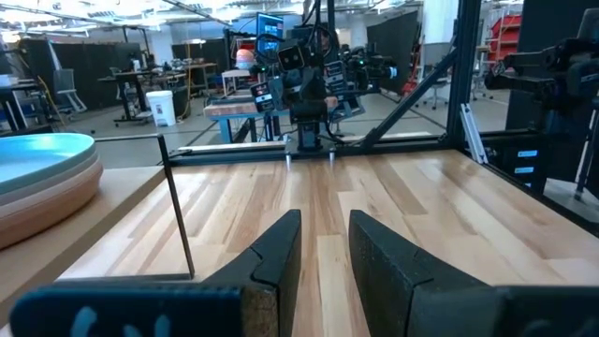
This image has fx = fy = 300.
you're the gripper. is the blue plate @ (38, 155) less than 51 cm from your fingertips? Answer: yes
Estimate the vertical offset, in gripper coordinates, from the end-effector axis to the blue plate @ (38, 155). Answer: down 3.0 cm
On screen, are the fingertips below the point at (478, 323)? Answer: no
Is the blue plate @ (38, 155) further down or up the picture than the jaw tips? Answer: up
